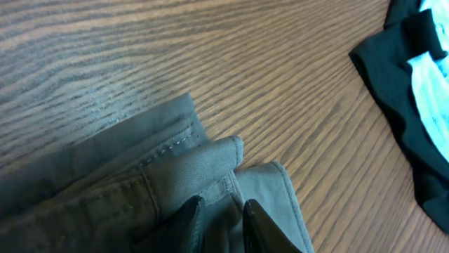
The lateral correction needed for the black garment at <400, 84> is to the right.
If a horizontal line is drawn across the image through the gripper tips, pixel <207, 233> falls below it.
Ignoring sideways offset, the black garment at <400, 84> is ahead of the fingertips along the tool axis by 13.2 centimetres.
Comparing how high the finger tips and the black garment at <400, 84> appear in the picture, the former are lower.
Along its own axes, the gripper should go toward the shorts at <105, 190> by 4.5 centimetres to the left and 1.3 centimetres up.
